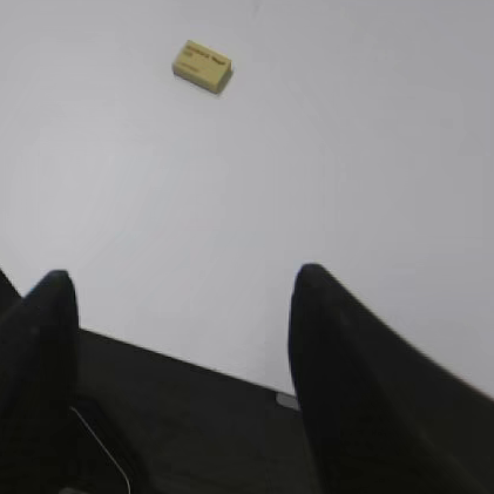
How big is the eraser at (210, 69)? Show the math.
Physical size ≈ 3.5 cm
Opposite edges: (178, 55), (228, 78)
Size in the image = sqrt((228 - 178)^2 + (78 - 55)^2) = 55 px
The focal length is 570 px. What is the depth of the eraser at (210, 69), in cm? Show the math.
Distance = focal length * physical size / size in the image = 570 * 3.5 / 55 = 36.3 cm
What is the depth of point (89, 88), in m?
0.364
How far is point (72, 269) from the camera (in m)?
0.326
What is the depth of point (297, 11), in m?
0.384
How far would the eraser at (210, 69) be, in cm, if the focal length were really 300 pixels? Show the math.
Distance = focal length * physical size / size in the image = 300 * 3.5 / 55 = 19.1 cm
